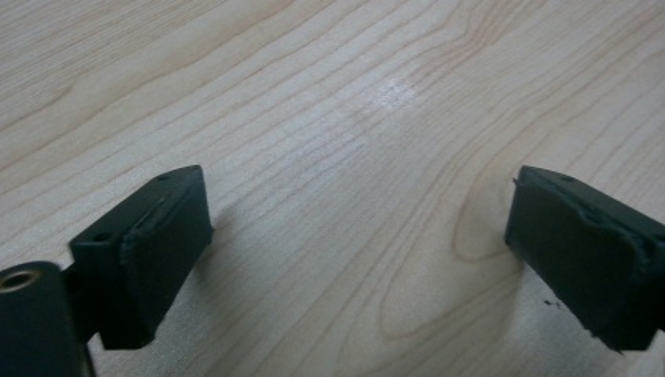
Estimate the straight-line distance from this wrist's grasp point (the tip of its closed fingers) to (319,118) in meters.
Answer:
0.030

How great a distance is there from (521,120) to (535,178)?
46mm

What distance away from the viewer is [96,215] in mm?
103

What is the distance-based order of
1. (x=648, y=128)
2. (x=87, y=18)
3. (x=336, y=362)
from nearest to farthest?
1. (x=336, y=362)
2. (x=648, y=128)
3. (x=87, y=18)

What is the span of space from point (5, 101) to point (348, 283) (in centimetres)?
13.7

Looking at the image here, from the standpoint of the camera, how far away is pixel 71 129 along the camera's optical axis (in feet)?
0.381

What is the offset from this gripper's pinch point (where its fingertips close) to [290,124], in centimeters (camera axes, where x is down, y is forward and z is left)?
(-2.4, 0.5, 2.4)

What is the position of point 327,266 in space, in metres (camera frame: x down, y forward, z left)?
(0.022, 0.098, 0.002)

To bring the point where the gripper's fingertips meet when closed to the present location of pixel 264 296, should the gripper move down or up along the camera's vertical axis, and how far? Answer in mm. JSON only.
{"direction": "down", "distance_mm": 28}

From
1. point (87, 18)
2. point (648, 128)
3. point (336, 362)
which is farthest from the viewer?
point (87, 18)

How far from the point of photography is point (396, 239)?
0.330ft

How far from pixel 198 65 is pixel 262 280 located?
84mm

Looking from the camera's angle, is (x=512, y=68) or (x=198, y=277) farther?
(x=512, y=68)

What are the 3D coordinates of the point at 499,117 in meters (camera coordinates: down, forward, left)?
(-0.025, 0.118, -0.058)

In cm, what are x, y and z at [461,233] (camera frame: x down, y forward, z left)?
(1.3, 10.1, -3.8)

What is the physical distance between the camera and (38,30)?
13.5 cm

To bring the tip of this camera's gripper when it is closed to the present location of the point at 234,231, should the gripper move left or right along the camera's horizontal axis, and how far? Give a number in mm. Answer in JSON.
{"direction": "left", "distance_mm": 39}

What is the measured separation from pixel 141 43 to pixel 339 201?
0.333 feet

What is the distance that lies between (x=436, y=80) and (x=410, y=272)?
0.071 metres

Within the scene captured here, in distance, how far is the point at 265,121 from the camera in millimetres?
117

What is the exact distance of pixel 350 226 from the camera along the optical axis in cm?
10.2

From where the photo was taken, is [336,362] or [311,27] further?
[311,27]

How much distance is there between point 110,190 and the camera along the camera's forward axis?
0.351 feet

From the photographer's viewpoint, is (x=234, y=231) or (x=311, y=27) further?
(x=311, y=27)

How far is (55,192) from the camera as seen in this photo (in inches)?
4.20

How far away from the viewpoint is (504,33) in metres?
0.134

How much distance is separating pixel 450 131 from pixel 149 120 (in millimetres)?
104
